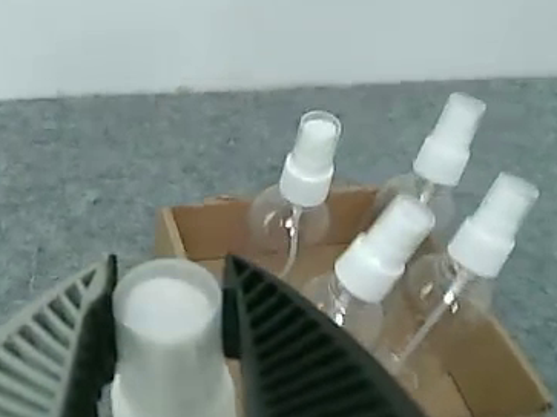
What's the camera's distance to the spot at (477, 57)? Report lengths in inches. That's 24.9 inches.
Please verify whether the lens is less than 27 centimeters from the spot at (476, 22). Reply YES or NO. NO
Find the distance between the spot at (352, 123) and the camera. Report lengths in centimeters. About 53.8 centimeters.
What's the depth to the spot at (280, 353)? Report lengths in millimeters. The camera is 101 millimeters from the spot at (280, 353).
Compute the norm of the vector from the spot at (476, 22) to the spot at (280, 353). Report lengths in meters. My estimate is 0.557 meters.
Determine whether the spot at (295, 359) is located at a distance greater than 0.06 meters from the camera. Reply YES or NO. YES
